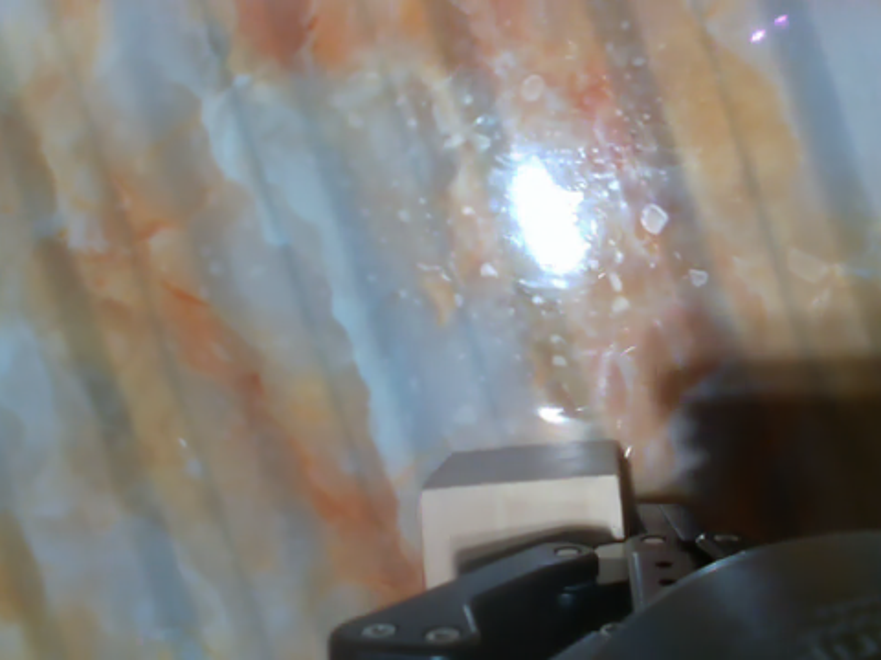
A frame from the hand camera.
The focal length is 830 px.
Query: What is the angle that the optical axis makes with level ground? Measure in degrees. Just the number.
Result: 78
